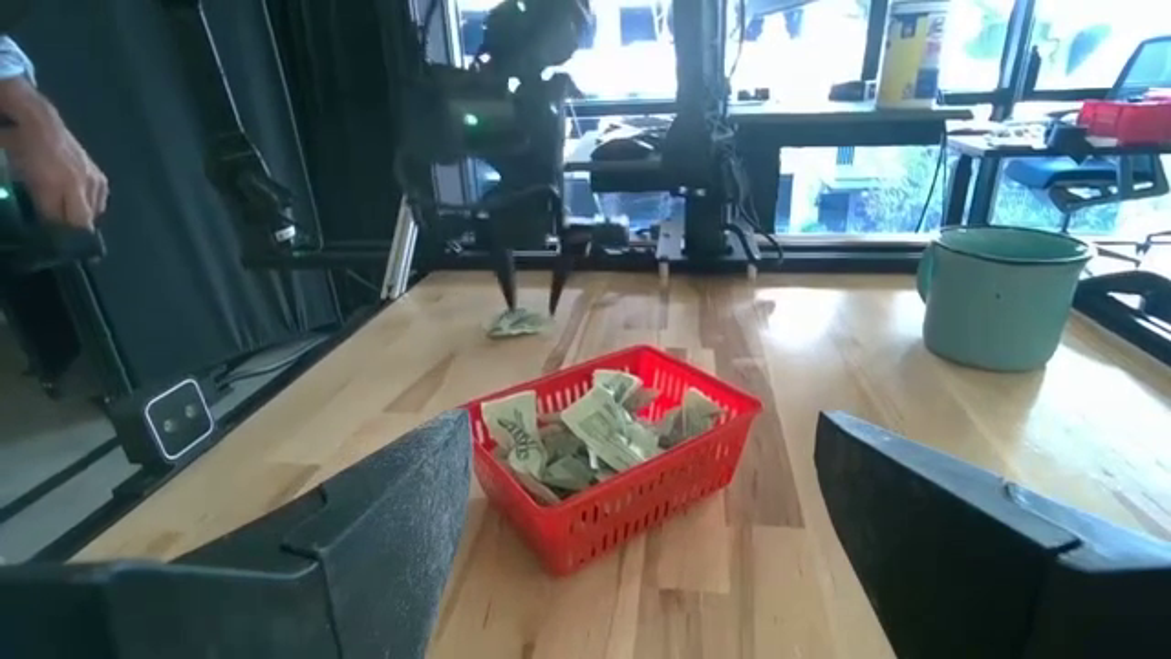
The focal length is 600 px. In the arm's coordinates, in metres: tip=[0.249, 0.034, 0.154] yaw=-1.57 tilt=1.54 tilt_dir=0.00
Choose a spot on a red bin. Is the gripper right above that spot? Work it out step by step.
Red bin: at (575, 529)
Where the gripper would land: below the picture
Offset right in the picture ≈ -0.027 m
Offset up in the picture ≈ 0.141 m
Picture right, in the arm's axes = (cos(yaw), sin(yaw)) = (cos(-1.57), sin(-1.57)) = (0.001, -1.000)
Picture up, in the arm's axes = (-sin(yaw), cos(yaw)) = (1.000, 0.001)
Move = offset right × picture right + offset up × picture up = -0.027 × (0.001, -1.000) + 0.141 × (1.000, 0.001) = (0.141, 0.027) m
Target = tip + move = (0.249, 0.034) + (0.141, 0.027) = (0.390, 0.061) m
Distance to move = √(0.141² + 0.027²) = 0.144 m
Lined up (within 0.02 m)? 0.144 ≥ 0.02, so no
